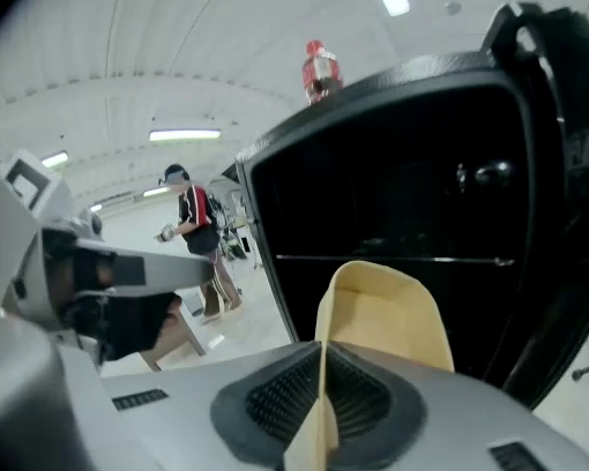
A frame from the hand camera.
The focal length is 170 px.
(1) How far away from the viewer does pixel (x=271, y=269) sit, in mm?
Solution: 317 millimeters.
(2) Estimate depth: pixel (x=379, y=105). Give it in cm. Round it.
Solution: 14 centimeters.
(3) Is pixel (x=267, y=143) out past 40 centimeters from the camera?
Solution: No.
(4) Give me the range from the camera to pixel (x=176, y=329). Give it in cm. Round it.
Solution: 116 centimeters.
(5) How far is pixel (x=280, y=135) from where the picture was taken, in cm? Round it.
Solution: 22 centimeters.
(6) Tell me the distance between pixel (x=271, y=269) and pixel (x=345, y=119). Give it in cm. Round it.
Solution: 26 centimeters.
